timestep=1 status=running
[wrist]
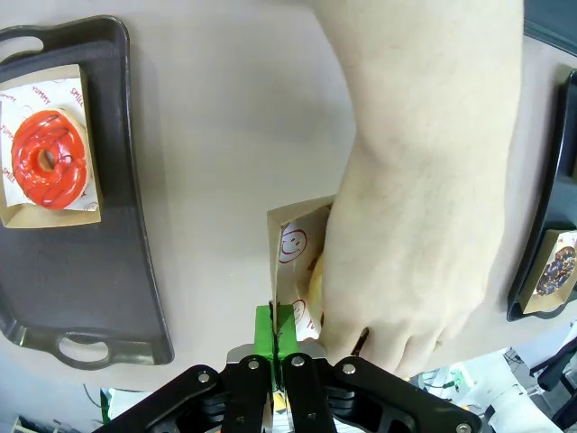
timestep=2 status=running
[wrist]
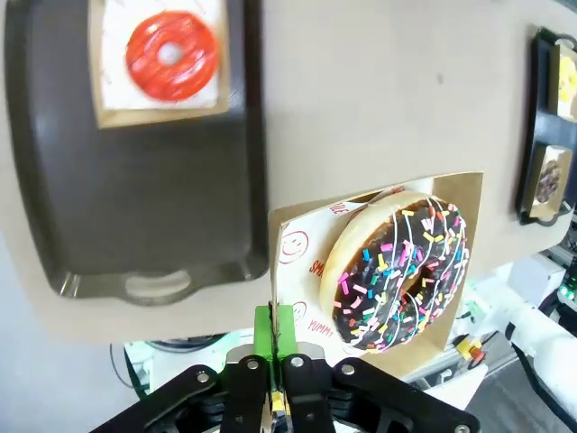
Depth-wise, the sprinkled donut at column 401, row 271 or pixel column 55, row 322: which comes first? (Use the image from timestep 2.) the sprinkled donut at column 401, row 271
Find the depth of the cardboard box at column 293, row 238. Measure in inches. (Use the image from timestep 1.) 5.4 inches
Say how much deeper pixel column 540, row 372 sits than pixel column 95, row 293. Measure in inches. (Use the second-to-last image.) 46.5 inches
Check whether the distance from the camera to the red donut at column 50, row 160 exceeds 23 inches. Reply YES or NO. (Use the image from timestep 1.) NO
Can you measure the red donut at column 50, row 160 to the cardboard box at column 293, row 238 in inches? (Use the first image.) 9.7 inches
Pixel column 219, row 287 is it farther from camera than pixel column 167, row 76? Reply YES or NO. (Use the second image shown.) YES
